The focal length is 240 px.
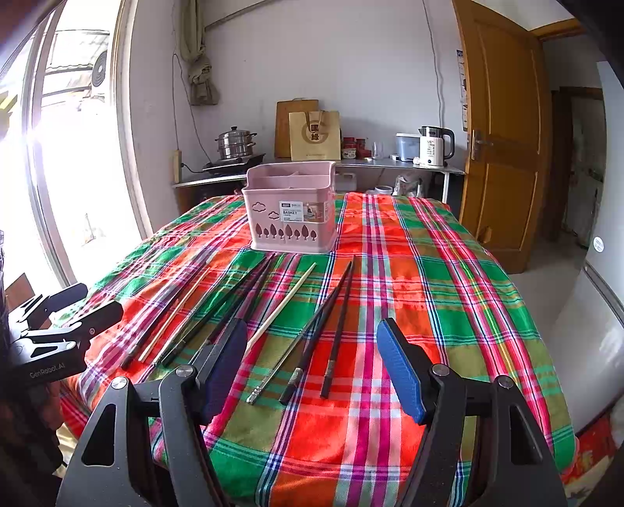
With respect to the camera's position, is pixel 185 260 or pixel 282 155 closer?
pixel 185 260

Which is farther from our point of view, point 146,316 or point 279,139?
point 279,139

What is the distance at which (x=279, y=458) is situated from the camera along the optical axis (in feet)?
0.430

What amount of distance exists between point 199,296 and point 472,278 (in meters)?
0.396

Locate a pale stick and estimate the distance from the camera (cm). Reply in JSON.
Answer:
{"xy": [281, 306], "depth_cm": 28.5}

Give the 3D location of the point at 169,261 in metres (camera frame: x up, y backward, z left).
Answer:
(0.001, -0.404, 0.270)

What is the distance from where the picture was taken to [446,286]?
0.292 meters

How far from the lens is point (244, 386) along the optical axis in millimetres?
192

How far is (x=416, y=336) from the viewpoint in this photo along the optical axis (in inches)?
8.96

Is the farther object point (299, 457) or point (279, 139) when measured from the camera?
point (279, 139)

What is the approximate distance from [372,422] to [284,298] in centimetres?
18.9

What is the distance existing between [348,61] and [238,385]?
1883 millimetres

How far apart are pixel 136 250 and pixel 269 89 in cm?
159.0

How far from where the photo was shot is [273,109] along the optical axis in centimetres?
150.9

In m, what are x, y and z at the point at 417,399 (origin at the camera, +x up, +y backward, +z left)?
(-0.045, -0.063, -0.035)

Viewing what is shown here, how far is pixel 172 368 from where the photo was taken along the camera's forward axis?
0.204m

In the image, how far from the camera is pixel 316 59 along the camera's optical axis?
1267mm

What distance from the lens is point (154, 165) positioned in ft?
3.975
